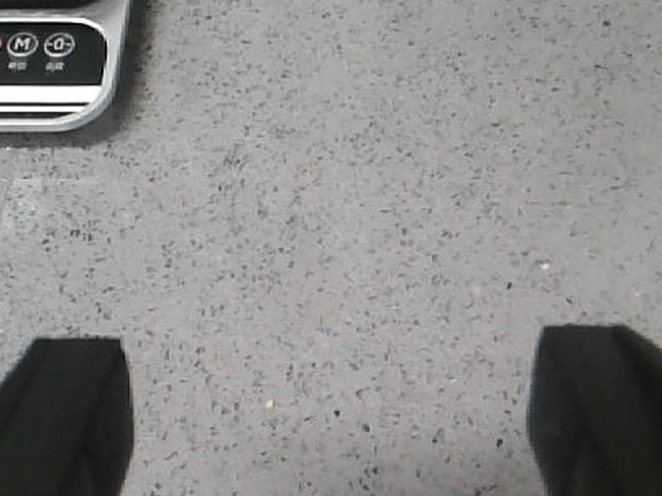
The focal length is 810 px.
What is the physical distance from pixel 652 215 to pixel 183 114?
184 millimetres

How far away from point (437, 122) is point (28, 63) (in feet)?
0.533

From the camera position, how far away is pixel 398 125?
0.321 metres

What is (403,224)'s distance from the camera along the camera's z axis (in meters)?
0.301

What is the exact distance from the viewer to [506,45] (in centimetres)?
33.9

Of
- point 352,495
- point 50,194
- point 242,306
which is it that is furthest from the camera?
point 50,194

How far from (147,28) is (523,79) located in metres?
0.162

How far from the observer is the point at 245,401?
272 millimetres

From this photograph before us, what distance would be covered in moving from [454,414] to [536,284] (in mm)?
56

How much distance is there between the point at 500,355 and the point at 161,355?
0.375 feet

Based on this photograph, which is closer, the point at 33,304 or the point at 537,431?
the point at 537,431

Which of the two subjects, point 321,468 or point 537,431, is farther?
point 321,468

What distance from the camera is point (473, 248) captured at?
296 mm

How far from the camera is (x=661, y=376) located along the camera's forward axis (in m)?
0.093

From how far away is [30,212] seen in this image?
304 mm

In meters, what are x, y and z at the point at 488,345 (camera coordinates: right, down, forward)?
(0.053, 0.033, 0.280)

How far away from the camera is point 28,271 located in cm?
29.3

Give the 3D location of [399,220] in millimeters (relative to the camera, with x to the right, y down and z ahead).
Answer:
(26, -10, 301)

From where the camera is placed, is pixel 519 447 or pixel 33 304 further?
pixel 33 304

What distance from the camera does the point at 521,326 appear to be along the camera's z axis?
0.282 metres

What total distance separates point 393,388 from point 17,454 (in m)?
0.198

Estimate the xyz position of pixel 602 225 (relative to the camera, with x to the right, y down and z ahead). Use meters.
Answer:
(0.099, -0.008, 0.300)

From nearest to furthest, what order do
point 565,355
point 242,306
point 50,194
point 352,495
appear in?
point 565,355 → point 352,495 → point 242,306 → point 50,194
